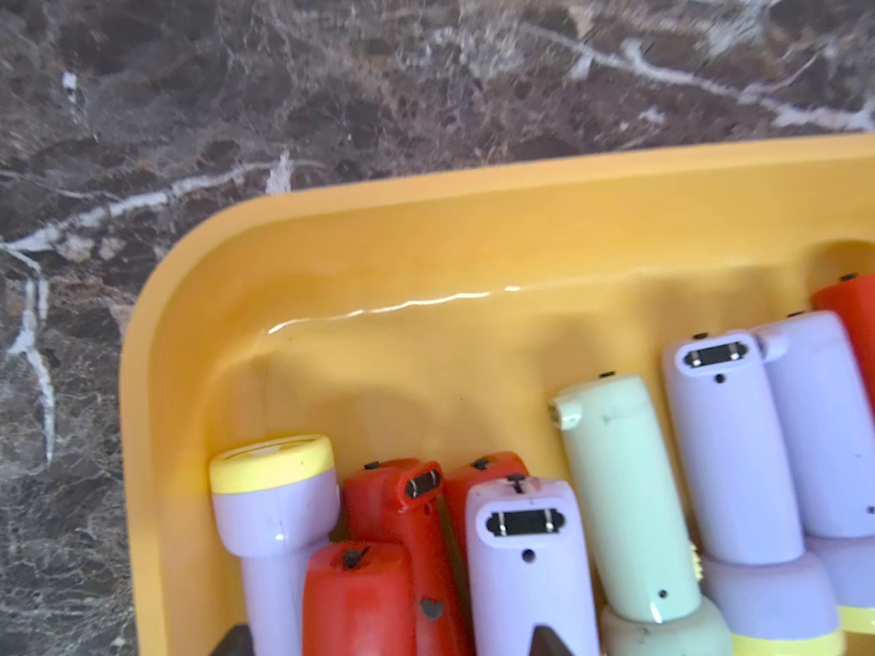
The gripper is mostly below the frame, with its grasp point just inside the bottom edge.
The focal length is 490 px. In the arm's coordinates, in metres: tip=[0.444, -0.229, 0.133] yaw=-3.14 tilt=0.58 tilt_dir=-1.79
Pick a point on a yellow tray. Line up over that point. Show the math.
Yellow tray: at (384, 314)
Where the gripper would land: (367, 567)
Gap right in the image ≈ 0.012 m
Gap up in the image ≈ 0.084 m
Image right, in the arm's axes = (cos(yaw), sin(yaw)) = (cos(-3.14), sin(-3.14)) = (-1.000, -0.002)
Image up, in the arm's axes = (-sin(yaw), cos(yaw)) = (0.002, -1.000)
Move = gap right · image right + gap up · image up = 0.012 · (-1.000, -0.002) + 0.084 · (0.002, -1.000) = (-0.012, -0.084) m
Target = tip + move = (0.444, -0.229) + (-0.012, -0.084) = (0.432, -0.313) m
Length of the move = √((-0.012)² + (-0.084)²) = 0.085 m
Lined up before the move (within 0.02 m)? 0.085 ≥ 0.02, so no
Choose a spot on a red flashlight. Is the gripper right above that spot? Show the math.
Red flashlight: at (388, 494)
Where the gripper would land: (367, 567)
Gap right in the image ≈ 0.010 m
Gap up in the image ≈ 0.017 m
Image right, in the arm's axes = (cos(yaw), sin(yaw)) = (cos(-3.14), sin(-3.14)) = (-1.000, -0.002)
Image up, in the arm's axes = (-sin(yaw), cos(yaw)) = (0.002, -1.000)
Move = gap right · image right + gap up · image up = 0.010 · (-1.000, -0.002) + 0.017 · (0.002, -1.000) = (-0.010, -0.017) m
Target = tip + move = (0.444, -0.229) + (-0.010, -0.017) = (0.434, -0.246) m
Length of the move = √((-0.010)² + (-0.017)²) = 0.01972 m
Lined up (within 0.02 m)? 0.01972 < 0.02, so yes
